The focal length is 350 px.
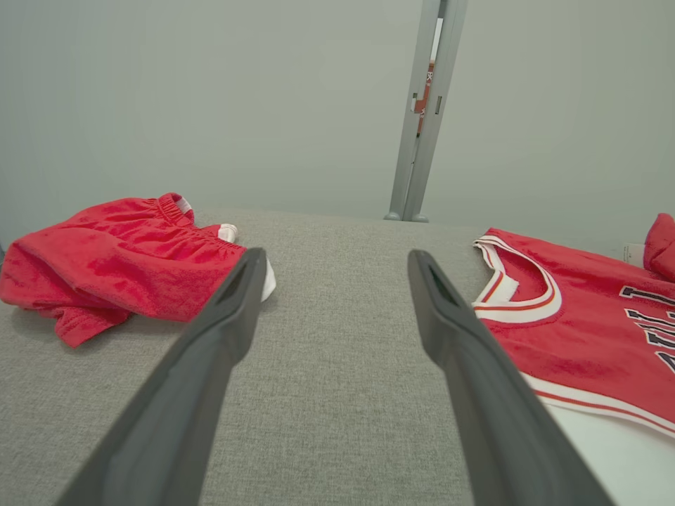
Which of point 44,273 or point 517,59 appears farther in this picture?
point 517,59

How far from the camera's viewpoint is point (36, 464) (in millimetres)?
176

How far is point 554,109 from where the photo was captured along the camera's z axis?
68.5 centimetres

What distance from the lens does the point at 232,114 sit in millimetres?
670

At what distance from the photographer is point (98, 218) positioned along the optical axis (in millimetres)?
324

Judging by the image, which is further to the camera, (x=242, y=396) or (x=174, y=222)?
(x=174, y=222)

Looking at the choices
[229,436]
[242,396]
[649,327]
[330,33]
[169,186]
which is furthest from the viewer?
[169,186]

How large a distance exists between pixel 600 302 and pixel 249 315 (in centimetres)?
35.9

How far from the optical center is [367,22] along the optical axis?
1.969 feet

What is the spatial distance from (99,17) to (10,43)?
0.188 m

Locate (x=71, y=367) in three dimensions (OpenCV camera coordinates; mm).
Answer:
(-183, 79, 227)

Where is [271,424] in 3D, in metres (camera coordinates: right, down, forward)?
(-0.040, 0.103, 0.207)

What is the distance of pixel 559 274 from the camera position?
35.4 centimetres

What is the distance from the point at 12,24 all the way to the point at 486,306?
2.955 feet

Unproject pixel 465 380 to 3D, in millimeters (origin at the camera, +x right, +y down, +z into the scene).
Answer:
(25, 25, 69)

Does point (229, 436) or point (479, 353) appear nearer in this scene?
point (479, 353)

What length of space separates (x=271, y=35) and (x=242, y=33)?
0.168 ft

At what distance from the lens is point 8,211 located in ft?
2.459

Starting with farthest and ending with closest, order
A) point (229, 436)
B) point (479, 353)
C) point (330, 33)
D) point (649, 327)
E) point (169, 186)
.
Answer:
1. point (169, 186)
2. point (330, 33)
3. point (649, 327)
4. point (229, 436)
5. point (479, 353)

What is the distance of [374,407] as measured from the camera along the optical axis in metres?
0.221

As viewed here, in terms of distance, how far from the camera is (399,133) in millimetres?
706

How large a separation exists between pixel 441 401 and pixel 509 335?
86mm

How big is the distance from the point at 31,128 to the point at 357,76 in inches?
26.74
